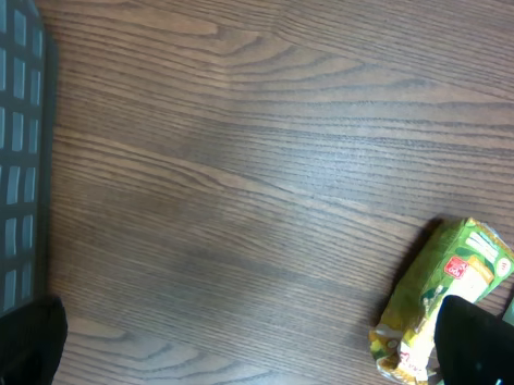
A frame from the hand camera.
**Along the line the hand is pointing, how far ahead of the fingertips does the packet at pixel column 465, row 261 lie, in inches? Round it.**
For the fingertips to be even with the packet at pixel column 465, row 261, the arm must advance 6 inches.

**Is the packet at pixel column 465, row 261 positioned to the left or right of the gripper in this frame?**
Horizontally, the packet at pixel column 465, row 261 is offset from the gripper to the right.

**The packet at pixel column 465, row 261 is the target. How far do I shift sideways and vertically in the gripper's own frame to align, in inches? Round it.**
Aligning the claw with the packet at pixel column 465, row 261 in the gripper frame takes 7 inches right and 4 inches down.

